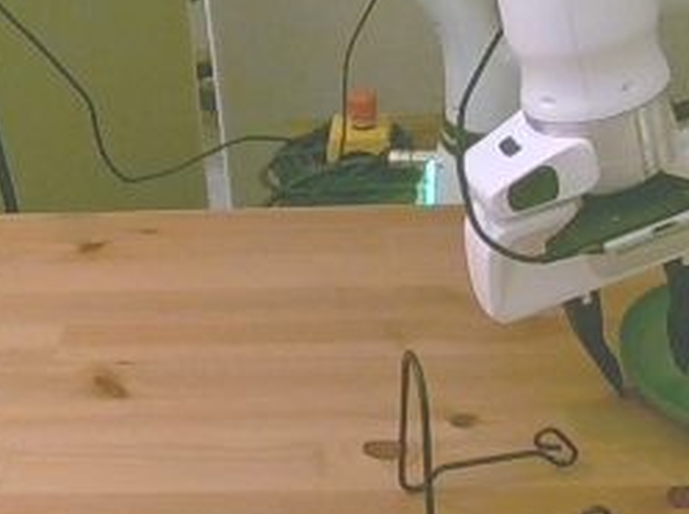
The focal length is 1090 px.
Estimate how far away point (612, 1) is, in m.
0.57
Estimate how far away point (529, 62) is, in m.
0.60
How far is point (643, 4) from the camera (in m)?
0.58
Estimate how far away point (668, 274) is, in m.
0.72
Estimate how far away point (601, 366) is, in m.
0.72
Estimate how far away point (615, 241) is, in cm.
67.2
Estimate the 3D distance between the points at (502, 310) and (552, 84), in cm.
14.7
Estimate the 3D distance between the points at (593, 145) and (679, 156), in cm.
6.3
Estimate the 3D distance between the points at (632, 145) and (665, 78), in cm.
4.2
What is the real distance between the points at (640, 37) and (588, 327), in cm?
20.1
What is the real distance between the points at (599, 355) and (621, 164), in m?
0.15
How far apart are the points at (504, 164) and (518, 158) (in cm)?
0.9
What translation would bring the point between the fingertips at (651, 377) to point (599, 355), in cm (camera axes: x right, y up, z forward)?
-4.4, 1.7, -3.3
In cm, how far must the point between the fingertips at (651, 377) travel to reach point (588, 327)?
8.0
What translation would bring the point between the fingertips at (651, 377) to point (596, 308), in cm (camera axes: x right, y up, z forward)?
-5.1, 4.9, -5.1
